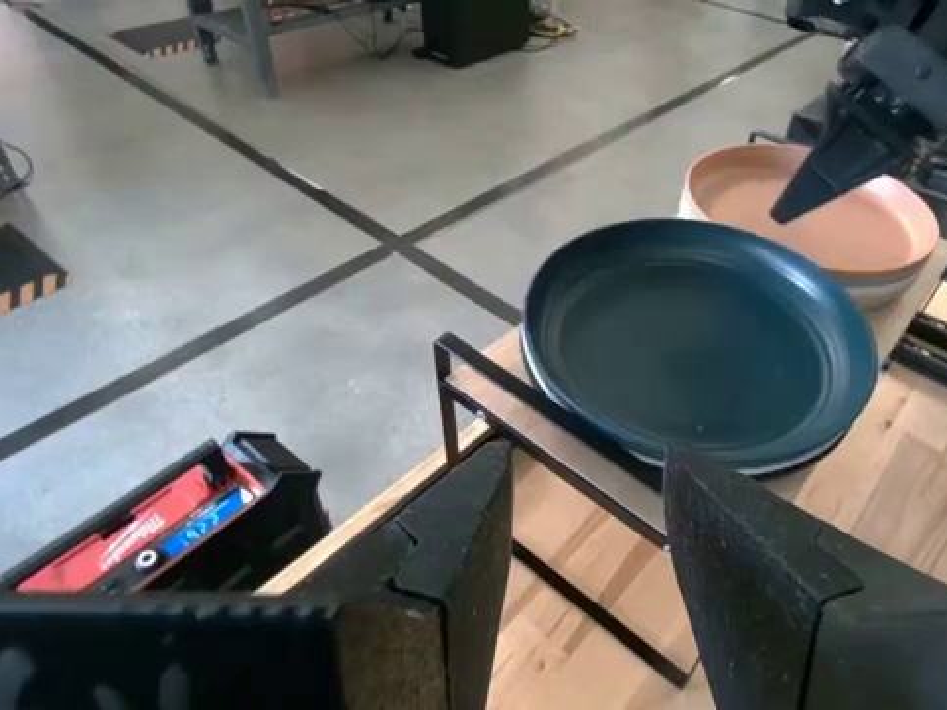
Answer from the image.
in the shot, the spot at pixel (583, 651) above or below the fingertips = Below.
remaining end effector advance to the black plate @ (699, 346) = 26.5 cm.
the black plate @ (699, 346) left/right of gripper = Right.
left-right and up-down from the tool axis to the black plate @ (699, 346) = 8.4 cm right, 6.7 cm down.
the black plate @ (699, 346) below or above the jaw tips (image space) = Above.
